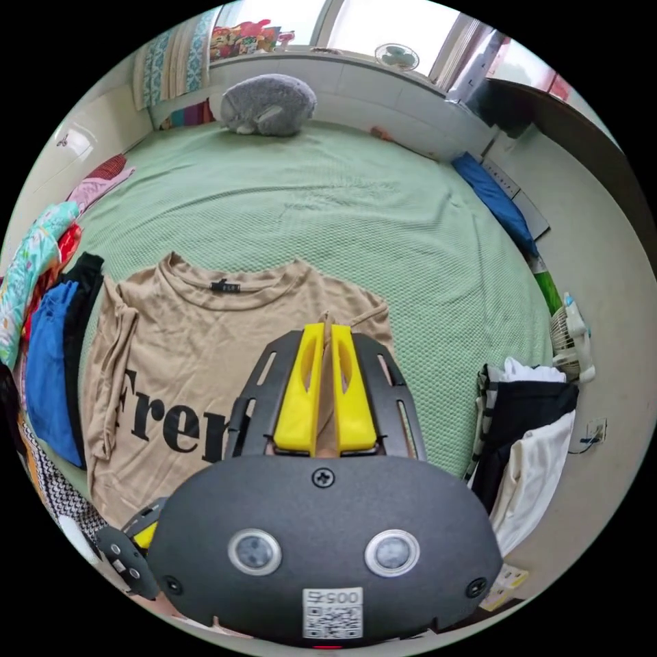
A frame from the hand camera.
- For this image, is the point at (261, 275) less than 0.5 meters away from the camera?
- yes
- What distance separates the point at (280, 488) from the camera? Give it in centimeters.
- ~4 centimeters
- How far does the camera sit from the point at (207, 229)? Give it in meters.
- ~0.26 meters
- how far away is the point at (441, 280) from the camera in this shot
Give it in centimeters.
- ~30 centimeters
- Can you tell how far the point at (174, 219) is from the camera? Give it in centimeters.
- ~25 centimeters
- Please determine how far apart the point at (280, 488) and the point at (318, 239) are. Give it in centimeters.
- ~30 centimeters
